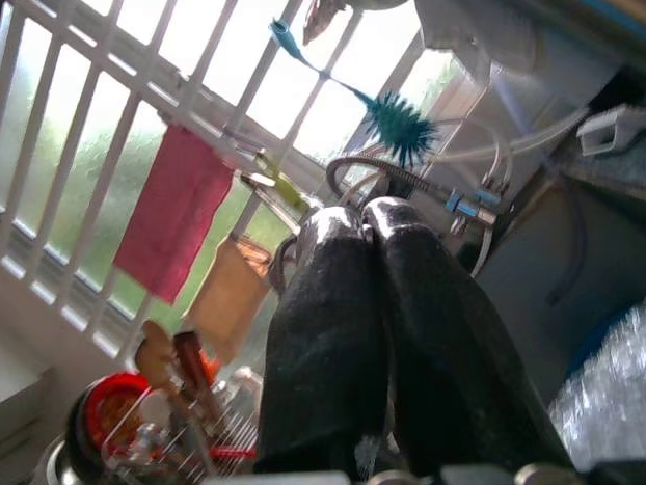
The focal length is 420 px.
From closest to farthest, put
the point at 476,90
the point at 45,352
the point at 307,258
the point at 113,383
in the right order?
the point at 307,258 < the point at 476,90 < the point at 113,383 < the point at 45,352

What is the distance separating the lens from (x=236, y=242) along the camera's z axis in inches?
30.62

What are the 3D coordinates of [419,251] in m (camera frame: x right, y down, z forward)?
(0.016, 0.001, 0.070)

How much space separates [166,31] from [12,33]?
0.361 metres

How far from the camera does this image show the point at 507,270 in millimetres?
556

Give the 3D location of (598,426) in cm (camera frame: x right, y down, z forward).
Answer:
(9.0, 6.0, 13.5)

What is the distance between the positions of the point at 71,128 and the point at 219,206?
38.8 centimetres

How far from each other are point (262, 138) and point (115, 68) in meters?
0.324

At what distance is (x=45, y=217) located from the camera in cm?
90.3

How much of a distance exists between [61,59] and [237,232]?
536 millimetres

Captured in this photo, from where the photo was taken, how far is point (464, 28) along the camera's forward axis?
439 millimetres

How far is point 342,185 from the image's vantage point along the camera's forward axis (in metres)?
0.645

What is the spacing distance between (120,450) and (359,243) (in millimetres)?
768

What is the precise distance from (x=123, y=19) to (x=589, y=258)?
0.897 metres

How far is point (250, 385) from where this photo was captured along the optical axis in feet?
2.632

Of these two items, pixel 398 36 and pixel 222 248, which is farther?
pixel 222 248

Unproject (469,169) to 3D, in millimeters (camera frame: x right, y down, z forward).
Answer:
(206, -103, 577)

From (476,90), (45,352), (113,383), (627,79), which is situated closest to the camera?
(627,79)

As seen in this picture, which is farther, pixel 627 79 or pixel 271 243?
pixel 271 243

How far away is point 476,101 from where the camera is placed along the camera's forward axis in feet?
1.866

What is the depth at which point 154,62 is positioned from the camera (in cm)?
78.1

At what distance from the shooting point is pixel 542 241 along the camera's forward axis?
53.3 centimetres

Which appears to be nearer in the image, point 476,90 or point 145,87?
point 476,90
